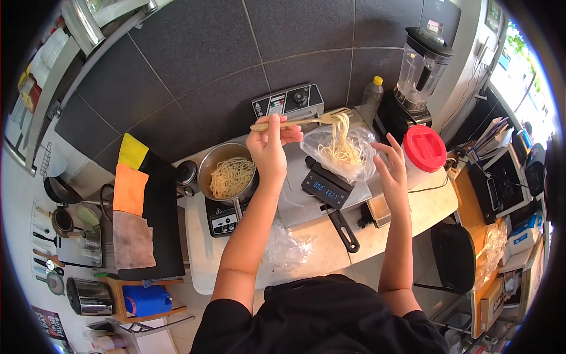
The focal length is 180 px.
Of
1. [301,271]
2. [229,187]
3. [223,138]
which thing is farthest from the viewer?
[223,138]

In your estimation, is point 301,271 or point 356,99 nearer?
point 301,271

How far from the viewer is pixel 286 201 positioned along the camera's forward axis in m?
0.515

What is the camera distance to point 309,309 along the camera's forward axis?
0.727ft

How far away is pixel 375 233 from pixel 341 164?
0.314 metres

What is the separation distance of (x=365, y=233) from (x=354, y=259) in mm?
101

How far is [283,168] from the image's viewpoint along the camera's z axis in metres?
0.279

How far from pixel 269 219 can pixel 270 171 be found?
90 millimetres

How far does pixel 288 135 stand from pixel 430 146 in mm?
492

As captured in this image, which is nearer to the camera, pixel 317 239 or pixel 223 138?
pixel 317 239

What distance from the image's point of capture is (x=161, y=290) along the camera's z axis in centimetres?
93.4

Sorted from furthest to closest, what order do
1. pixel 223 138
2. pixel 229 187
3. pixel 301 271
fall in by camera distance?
pixel 223 138 > pixel 229 187 > pixel 301 271

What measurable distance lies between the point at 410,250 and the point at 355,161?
0.283m

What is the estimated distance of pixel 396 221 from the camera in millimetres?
264

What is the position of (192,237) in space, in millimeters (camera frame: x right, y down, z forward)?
(-363, 232, 653)

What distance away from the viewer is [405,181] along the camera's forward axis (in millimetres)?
256

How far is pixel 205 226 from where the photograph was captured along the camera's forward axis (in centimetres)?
67.4

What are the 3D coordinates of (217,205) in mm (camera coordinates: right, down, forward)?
(-236, 90, 637)

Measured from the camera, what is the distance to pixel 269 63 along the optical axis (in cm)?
46.5

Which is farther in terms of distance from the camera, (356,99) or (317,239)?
(356,99)

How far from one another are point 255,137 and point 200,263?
1.918 feet

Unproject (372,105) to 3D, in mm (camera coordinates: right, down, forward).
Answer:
(362, -299, 615)

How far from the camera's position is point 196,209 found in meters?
0.705
